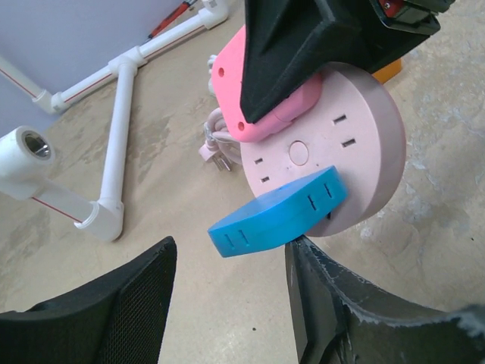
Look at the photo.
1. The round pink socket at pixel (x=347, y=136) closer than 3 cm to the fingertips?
No.
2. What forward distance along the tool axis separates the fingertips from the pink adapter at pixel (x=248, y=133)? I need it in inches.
3 in.
